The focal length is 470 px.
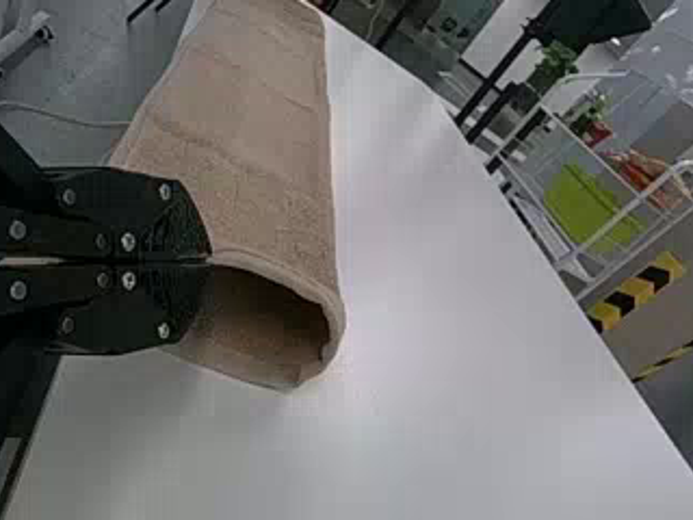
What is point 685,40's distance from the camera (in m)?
1.82

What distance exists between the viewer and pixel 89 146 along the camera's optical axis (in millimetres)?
1577

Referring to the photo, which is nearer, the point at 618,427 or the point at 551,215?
the point at 618,427

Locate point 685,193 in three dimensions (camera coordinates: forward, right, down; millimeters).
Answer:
(1565, 1179, -230)

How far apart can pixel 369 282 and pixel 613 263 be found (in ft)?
5.72

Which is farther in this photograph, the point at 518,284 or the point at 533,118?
the point at 533,118

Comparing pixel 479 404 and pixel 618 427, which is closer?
pixel 479 404

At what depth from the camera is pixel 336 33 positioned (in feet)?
3.28

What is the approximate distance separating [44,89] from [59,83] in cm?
9.1

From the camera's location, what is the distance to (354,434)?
260 mm

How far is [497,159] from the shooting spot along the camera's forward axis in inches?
90.36

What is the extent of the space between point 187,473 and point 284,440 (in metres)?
0.05

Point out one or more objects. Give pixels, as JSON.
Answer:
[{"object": "towel", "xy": [250, 139]}]

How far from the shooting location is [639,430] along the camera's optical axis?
48.5 centimetres

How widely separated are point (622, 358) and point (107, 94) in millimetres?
2807

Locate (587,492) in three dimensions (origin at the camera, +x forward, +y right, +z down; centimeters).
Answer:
(34.9, 18.5, 17.8)

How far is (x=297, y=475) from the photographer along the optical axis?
0.732 feet

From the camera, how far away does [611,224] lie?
158.6 cm
